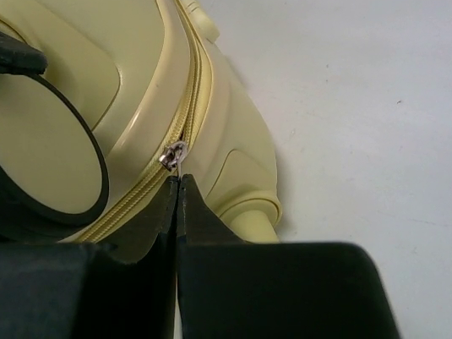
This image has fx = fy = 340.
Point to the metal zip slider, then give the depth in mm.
[171, 155], 146 mm
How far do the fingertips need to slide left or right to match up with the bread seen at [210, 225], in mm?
bread not found
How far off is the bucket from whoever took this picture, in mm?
can't see any bucket
